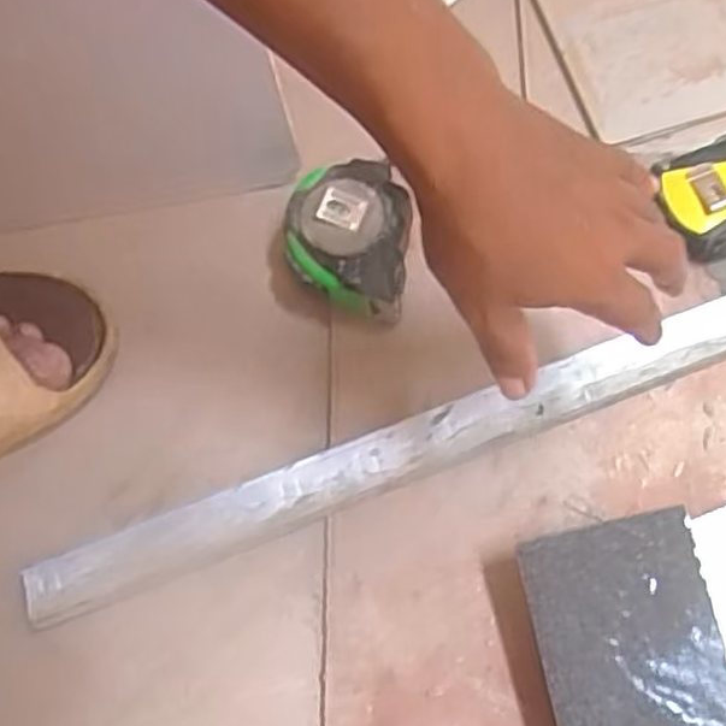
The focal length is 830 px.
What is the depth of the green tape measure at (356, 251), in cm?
52.8
